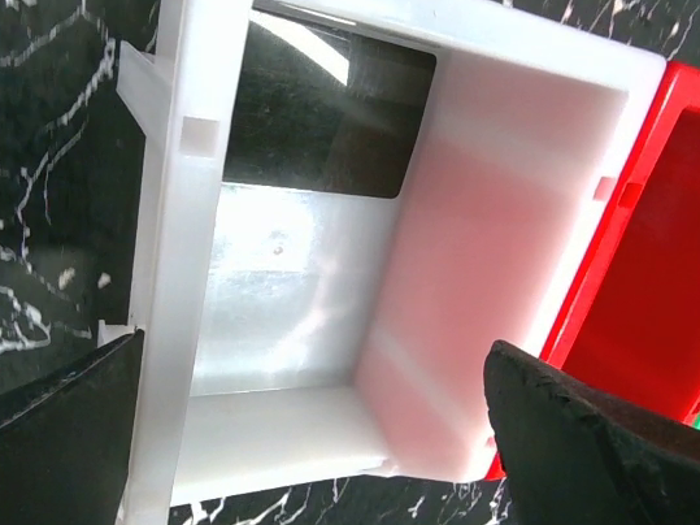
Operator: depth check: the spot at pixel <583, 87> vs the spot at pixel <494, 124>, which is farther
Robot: The spot at pixel <494, 124>.
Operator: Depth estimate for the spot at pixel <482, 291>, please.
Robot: About 18.7 cm.
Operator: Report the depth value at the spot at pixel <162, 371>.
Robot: About 12.0 cm.
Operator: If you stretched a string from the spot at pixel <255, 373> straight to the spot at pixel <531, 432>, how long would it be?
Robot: About 13.4 cm.
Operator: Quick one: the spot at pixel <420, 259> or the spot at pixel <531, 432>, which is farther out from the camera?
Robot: The spot at pixel <420, 259>.
